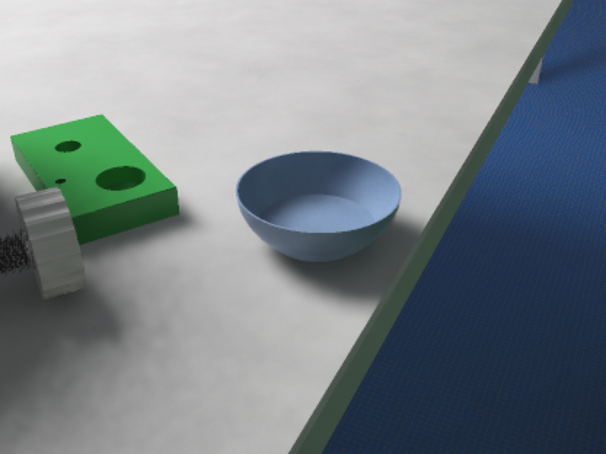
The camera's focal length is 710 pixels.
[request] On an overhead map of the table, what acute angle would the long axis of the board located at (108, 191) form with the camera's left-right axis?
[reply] 56°
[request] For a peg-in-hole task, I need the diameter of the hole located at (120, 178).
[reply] 3 cm
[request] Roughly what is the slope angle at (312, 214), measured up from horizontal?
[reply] 0°
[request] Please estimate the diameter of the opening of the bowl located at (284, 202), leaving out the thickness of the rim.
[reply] 8 cm
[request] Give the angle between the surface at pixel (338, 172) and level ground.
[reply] 66°
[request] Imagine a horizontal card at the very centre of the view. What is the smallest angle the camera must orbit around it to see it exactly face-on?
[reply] 57°
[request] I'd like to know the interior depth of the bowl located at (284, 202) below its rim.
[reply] 2 cm
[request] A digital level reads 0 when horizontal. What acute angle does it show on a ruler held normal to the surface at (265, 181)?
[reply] 24°
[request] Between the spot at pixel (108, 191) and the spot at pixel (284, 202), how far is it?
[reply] 9 cm
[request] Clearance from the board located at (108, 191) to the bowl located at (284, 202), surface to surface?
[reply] 4 cm
